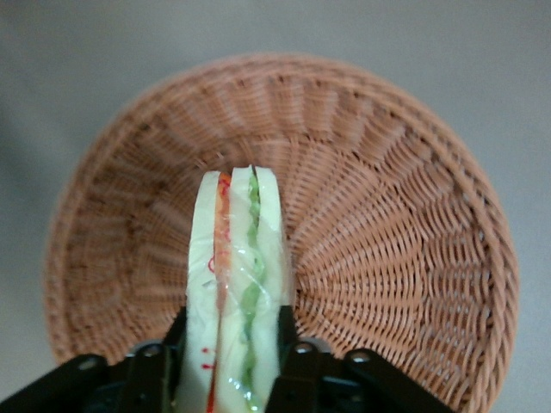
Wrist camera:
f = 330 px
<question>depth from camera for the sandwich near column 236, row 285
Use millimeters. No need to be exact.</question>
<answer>Its depth is about 148 mm.</answer>
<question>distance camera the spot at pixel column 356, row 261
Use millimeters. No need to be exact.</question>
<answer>That's 238 mm.</answer>
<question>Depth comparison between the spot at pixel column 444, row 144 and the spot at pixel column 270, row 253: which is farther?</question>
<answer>The spot at pixel column 444, row 144 is deeper.</answer>
